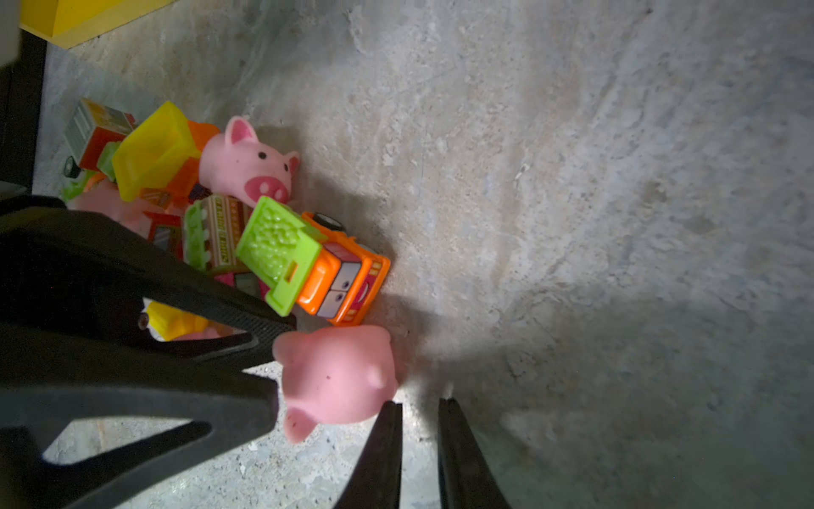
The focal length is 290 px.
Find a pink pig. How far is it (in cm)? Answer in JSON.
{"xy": [244, 170], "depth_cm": 11.2}
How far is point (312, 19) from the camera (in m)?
0.14
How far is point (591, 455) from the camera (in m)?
0.08
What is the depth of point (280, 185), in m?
0.12
